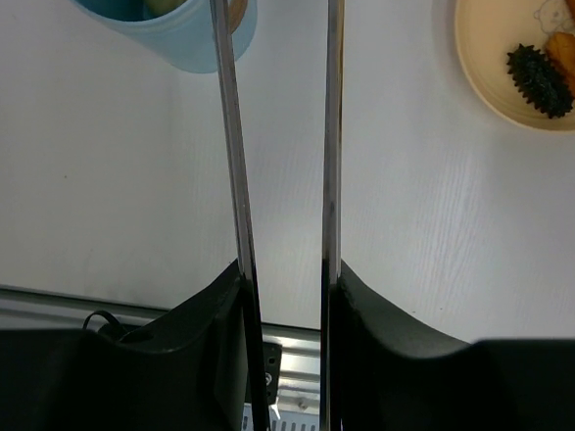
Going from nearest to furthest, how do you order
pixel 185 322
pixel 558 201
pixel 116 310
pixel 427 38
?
pixel 185 322 < pixel 427 38 < pixel 558 201 < pixel 116 310

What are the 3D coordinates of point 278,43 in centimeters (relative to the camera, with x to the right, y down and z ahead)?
(-0.8, -16.0, 35.4)

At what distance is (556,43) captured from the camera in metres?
0.329

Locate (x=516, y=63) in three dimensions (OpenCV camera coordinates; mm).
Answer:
(200, -133, 331)

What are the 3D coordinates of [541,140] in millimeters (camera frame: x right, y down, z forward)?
(242, -71, 361)

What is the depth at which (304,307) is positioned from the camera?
403 millimetres

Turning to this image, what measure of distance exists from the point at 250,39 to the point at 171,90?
0.089 meters

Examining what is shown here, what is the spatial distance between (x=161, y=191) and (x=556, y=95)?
0.376 m

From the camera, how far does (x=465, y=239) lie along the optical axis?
0.383 meters

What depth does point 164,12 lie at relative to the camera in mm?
320

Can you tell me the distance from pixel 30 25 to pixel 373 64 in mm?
326

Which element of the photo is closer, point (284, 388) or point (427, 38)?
point (427, 38)

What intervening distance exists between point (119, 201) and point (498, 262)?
390 mm

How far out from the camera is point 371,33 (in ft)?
1.144

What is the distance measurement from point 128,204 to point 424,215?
299 mm

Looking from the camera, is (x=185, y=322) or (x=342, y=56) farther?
(x=342, y=56)

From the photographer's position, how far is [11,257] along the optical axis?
40.6 cm

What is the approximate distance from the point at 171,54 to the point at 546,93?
0.316 metres

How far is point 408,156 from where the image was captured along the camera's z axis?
1.211 feet

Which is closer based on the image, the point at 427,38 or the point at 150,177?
the point at 427,38

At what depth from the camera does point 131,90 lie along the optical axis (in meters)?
0.367

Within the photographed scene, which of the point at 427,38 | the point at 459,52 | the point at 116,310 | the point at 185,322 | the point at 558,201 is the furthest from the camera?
the point at 116,310

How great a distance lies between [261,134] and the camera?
37.1cm
